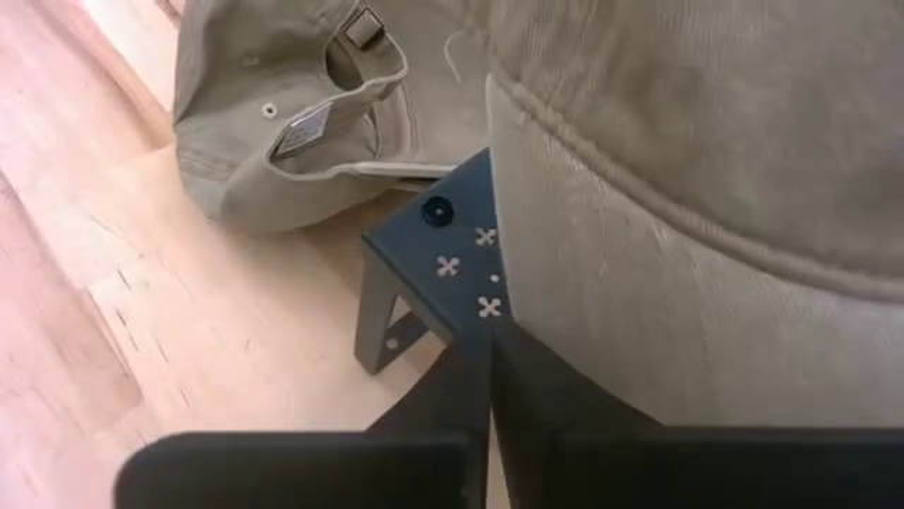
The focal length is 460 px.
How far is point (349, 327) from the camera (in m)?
0.254
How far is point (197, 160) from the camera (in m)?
0.246
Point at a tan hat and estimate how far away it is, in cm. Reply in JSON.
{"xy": [297, 135], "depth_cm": 19.9}
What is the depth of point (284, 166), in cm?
19.9
